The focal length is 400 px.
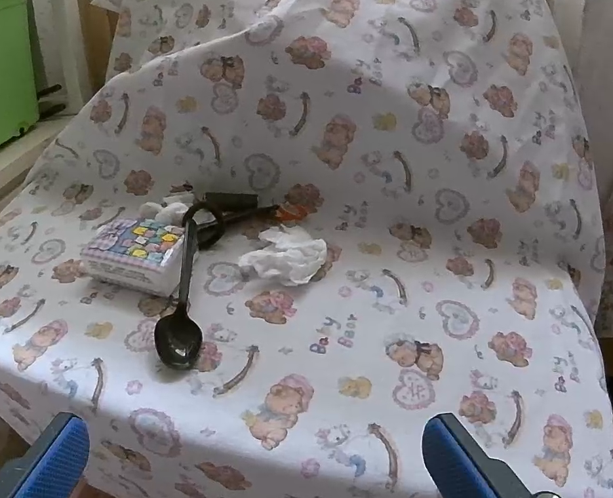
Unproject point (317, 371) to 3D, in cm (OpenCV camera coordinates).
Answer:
(0.7, 7.0, 22.5)

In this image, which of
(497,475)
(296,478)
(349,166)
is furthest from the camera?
(349,166)

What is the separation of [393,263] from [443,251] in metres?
0.052

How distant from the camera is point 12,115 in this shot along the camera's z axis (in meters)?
0.458

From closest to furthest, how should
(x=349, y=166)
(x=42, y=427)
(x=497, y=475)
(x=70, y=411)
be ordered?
1. (x=497, y=475)
2. (x=70, y=411)
3. (x=42, y=427)
4. (x=349, y=166)

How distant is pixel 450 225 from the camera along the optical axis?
34.4 centimetres

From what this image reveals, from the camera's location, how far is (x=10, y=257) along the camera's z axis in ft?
0.966

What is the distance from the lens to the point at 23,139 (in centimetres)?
48.1

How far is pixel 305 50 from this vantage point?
289 millimetres

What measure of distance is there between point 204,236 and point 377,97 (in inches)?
6.80

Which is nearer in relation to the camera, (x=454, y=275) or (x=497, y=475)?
(x=497, y=475)

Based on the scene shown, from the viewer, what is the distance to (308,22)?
29.1 cm

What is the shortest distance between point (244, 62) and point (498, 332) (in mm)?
279

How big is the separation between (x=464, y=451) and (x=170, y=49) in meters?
0.492

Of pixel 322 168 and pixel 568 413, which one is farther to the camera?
pixel 322 168

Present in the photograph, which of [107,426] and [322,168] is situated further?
[322,168]

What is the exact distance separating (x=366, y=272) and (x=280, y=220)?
0.085 metres

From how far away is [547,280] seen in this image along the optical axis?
1.005 ft

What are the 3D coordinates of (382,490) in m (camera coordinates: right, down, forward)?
(0.041, 0.117, 0.171)

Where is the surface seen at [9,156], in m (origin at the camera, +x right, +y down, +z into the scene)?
(-0.399, -0.142, 0.435)

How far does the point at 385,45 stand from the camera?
298 millimetres

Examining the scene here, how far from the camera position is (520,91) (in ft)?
1.003

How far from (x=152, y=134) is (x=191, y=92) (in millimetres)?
57
